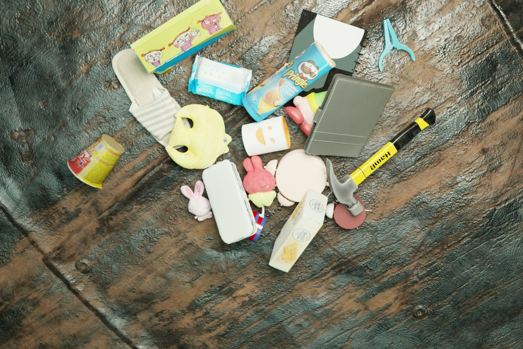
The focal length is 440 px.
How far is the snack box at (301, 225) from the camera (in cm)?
113.3
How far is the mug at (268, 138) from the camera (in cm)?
110.5
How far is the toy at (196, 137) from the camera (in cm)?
111.4
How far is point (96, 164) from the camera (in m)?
1.089
